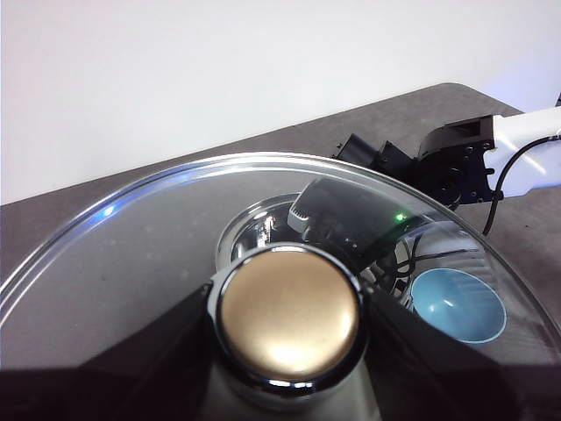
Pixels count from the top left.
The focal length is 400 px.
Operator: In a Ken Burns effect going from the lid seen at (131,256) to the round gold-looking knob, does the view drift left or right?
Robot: Right
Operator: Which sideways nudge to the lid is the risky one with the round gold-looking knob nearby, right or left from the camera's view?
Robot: Right
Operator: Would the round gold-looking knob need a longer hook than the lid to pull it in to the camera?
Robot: No
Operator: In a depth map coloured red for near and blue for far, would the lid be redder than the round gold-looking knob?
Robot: No
